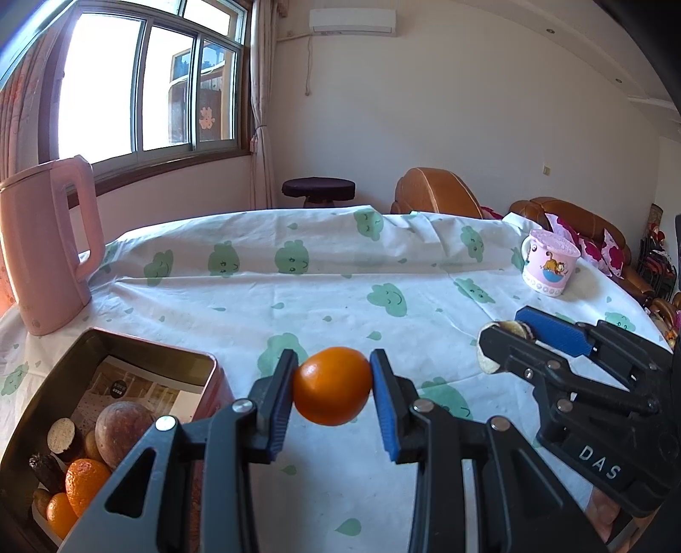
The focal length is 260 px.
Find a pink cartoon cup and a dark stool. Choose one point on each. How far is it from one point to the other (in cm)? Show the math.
Pink cartoon cup: at (549, 266), depth ≈ 29.7 cm
Dark stool: at (318, 189), depth ≈ 185.2 cm
Difference in the image plane ≈ 84.8 cm
Depth difference = 185.2 − 29.7 = 155.5 cm
Straight-line distance = √(difference in the image plane² + depth difference²) = √(84.8² + 155.5²) = 177.1 cm
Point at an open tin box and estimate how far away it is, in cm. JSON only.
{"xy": [141, 349], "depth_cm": 15.5}
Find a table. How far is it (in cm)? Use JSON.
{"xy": [324, 281], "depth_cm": 31.7}
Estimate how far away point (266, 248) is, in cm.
32.5
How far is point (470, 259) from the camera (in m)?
0.37
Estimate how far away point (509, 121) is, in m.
1.66
